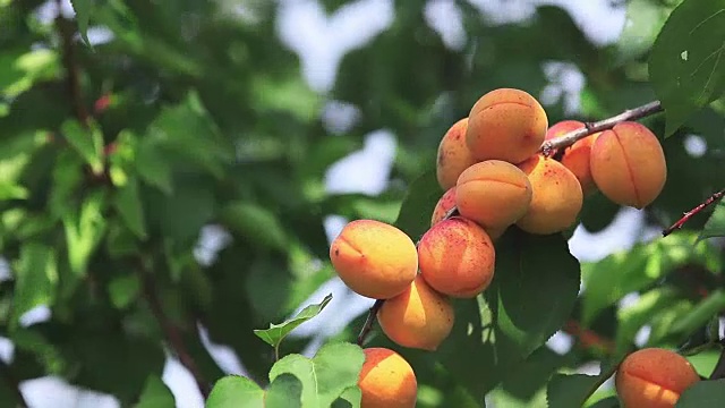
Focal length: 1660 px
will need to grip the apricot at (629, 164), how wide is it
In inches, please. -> 1.6
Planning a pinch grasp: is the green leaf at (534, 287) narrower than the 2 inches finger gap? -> No.
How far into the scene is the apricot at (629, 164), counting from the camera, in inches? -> 34.6
